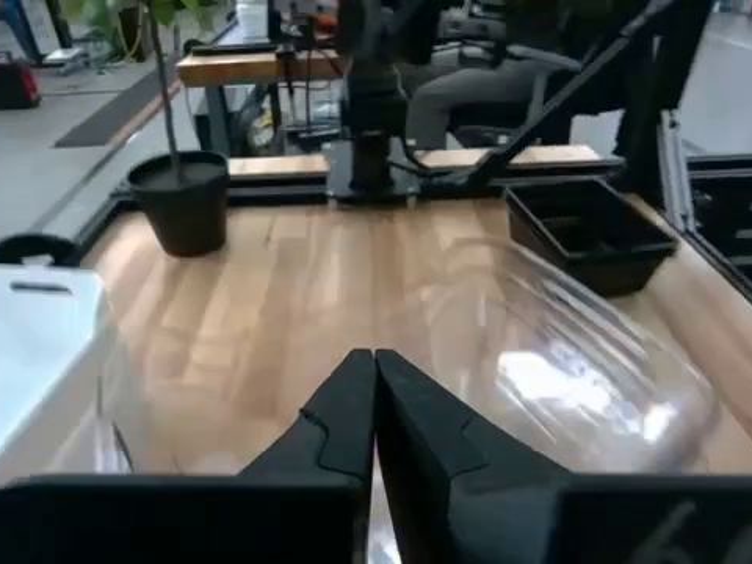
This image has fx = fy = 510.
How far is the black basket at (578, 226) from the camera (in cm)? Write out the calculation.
Actual size ≈ 17.4 cm
Edges: (520, 186), (653, 272)
Size in the image = √((653 − 520)² + (272 − 186)²) = 158 px
Depth = focal length × actual size ÷ size in the image = 510 × 17.4 ÷ 158 = 56.2 cm
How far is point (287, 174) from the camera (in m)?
0.78
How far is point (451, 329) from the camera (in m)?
0.49
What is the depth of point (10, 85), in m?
4.14
